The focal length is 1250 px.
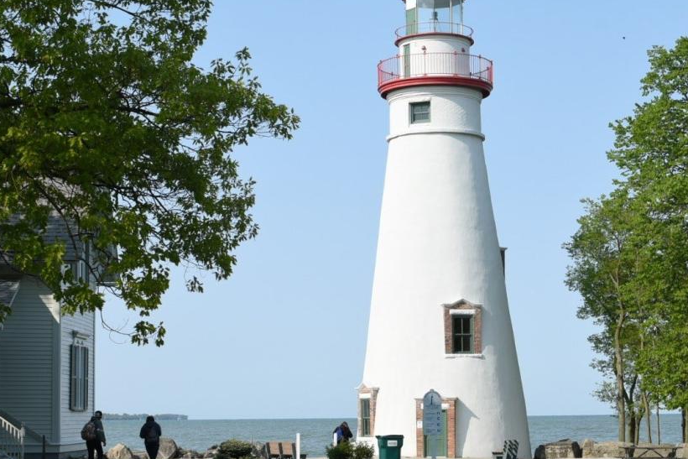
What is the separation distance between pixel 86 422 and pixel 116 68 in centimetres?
1872

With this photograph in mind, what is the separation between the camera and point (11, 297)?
31.4 metres

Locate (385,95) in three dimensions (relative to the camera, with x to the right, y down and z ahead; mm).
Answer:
(1479, -4758, 44606)

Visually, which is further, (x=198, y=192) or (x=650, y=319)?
(x=650, y=319)

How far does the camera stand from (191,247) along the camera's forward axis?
2317 cm

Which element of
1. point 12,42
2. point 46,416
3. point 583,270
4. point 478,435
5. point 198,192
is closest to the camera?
point 12,42

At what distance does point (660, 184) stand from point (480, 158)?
6.28 metres

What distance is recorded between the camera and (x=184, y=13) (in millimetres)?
22851

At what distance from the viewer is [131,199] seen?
875 inches

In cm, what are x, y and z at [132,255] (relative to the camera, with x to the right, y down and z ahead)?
(-303, 38, 1821)

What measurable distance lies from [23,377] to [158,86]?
50.7 feet

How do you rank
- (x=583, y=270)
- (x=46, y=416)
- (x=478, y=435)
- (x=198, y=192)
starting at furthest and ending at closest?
(x=583, y=270) > (x=478, y=435) > (x=46, y=416) > (x=198, y=192)

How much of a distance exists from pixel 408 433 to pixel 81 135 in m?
26.4

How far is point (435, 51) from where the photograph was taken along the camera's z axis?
4360 centimetres

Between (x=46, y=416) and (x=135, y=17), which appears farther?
(x=46, y=416)

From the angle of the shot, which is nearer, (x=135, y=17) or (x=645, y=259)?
(x=135, y=17)

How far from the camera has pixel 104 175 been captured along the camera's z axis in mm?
19644

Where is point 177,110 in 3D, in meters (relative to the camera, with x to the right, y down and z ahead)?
(-2.64, -1.89, 20.16)

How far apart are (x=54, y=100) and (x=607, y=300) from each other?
41.8 metres

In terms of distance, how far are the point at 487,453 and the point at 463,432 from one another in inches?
43.3

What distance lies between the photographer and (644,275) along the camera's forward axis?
44200mm

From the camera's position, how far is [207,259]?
23230 mm

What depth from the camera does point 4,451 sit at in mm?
31395
